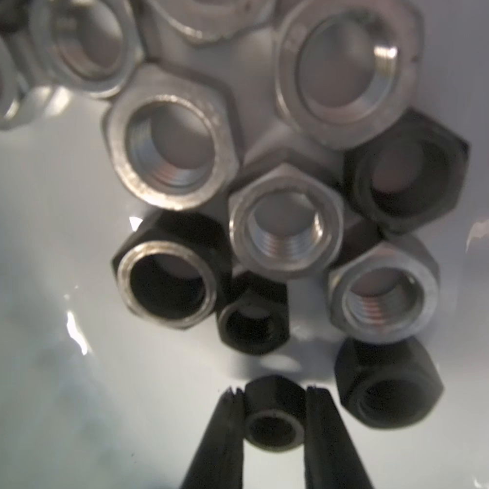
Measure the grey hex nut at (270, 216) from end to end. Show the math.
Actual size ~ 2.4 cm
Edges: (229, 216), (343, 216)
Size in pixels = 343 - 229 = 114 px
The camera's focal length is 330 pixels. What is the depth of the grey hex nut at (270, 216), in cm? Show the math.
Depth = focal length * actual size / size in pixels = 330 * 2.4 / 114 = 6.9 cm
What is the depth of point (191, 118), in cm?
6.7
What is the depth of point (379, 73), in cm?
6.0
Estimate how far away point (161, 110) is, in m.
0.066
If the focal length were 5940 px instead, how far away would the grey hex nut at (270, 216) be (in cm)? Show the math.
Depth = focal length * actual size / size in pixels = 5940 * 2.4 / 114 = 125.1 cm
